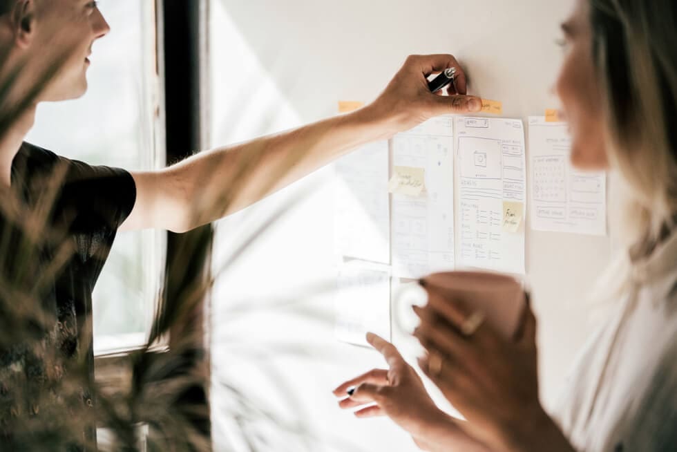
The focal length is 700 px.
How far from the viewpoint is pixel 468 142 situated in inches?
68.7

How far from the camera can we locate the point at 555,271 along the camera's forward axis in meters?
1.52

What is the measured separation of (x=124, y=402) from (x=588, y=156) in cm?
84

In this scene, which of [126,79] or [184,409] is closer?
[184,409]

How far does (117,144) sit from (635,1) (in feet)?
7.37

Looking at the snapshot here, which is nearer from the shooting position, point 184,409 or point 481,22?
point 184,409

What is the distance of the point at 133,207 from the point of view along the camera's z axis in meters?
1.69

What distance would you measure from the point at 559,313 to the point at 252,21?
1594 mm

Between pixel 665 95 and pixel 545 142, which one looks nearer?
pixel 665 95

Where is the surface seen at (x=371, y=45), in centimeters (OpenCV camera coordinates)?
(9, -51, 200)

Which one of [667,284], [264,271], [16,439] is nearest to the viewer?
[16,439]

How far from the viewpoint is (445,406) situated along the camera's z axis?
5.66 feet

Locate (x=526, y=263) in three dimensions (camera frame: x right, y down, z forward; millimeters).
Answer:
(427, 86, 1598)

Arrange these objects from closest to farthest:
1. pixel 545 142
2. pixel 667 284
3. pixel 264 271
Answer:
pixel 667 284, pixel 545 142, pixel 264 271

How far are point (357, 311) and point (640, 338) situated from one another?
1.18 m

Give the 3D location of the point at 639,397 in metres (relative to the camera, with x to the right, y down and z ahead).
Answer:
(0.43, 0.25, 1.01)

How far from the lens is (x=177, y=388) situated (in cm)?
70

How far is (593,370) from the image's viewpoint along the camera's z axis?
1110 mm

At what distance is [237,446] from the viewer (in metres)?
2.64

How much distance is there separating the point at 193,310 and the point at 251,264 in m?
1.96

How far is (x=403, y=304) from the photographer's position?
6.44 feet

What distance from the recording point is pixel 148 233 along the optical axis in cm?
294

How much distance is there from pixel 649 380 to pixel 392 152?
1.12 meters
